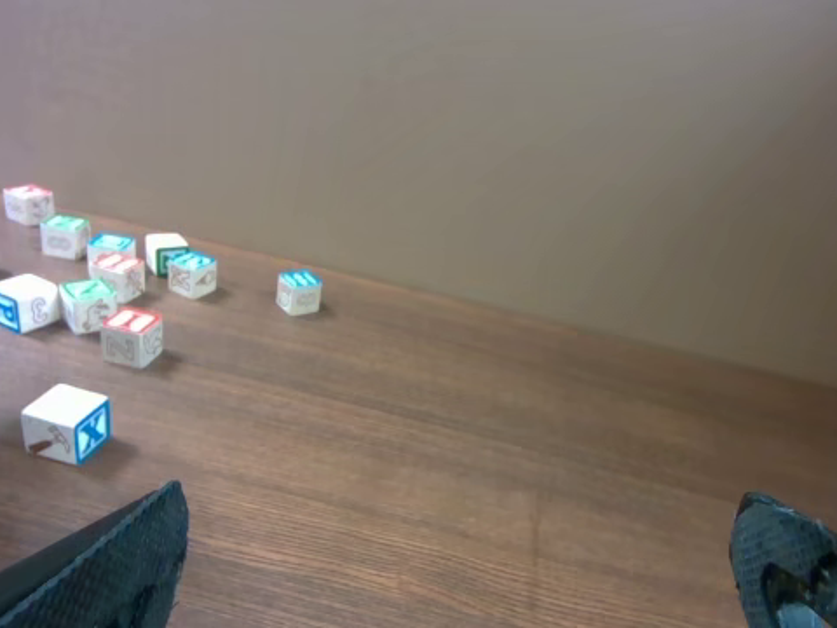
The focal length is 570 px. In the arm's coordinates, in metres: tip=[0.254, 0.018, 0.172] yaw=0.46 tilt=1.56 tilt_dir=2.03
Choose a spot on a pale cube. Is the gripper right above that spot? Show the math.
Pale cube: pixel (68, 417)
Going straight down, the gripper lands: below the picture
Offset right in the picture ≈ -0.184 m
Offset up in the picture ≈ 0.177 m
Picture right, in the arm's axes = (cos(yaw), sin(yaw)) = (cos(0.46), sin(0.46)) = (0.896, 0.444)
Picture up, in the arm's axes = (-sin(yaw), cos(yaw)) = (-0.444, 0.896)
Move = offset right * picture right + offset up * picture up = -0.184 * (0.896, 0.444) + 0.177 * (-0.444, 0.896) = (-0.243, 0.077) m
Goal = tip + move = (0.254, 0.018) + (-0.243, 0.077) = (0.011, 0.095) m
Distance to move = sqrt((-0.243)^2 + 0.077^2) = 0.255 m
Lined up (within 0.02 m)? 0.255 >= 0.02, so no
